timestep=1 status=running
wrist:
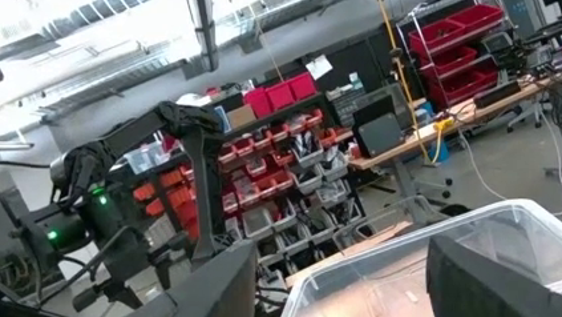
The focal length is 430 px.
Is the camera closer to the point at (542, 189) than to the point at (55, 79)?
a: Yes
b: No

a

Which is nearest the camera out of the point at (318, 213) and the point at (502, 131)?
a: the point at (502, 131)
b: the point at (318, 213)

b

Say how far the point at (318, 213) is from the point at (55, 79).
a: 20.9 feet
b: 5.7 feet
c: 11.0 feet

c

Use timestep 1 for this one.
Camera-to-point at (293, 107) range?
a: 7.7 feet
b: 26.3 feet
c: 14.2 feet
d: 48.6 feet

a

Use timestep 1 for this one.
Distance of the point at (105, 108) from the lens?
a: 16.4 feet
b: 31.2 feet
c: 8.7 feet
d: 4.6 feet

a

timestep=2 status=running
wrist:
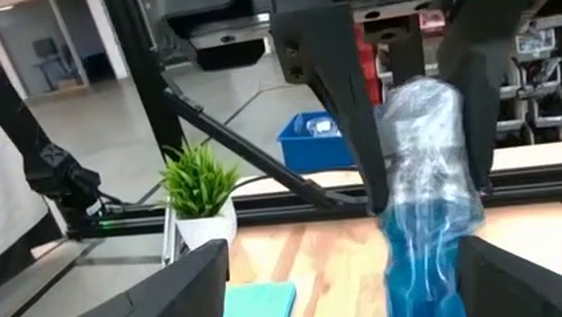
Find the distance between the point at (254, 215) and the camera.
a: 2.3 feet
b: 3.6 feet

a

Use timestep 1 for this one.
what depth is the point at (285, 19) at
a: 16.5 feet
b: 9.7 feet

a

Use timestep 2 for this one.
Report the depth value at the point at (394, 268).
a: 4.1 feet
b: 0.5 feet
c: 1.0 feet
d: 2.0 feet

b

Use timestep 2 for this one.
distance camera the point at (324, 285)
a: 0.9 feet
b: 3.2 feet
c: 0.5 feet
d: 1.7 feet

d

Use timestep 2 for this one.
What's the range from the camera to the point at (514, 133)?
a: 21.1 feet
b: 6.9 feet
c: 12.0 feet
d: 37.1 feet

b

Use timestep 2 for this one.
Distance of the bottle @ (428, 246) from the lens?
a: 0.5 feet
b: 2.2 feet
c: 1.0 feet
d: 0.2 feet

a

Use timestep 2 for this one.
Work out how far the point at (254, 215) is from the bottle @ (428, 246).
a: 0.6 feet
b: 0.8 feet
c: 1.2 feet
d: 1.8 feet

d

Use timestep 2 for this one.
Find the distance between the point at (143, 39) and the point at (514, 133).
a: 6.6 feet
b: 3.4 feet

a

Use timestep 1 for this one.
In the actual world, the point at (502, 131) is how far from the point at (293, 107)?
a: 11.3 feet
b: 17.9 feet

a

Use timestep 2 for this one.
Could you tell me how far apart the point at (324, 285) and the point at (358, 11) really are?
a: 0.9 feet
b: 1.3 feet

b

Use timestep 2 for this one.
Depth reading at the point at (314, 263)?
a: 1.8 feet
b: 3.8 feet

a

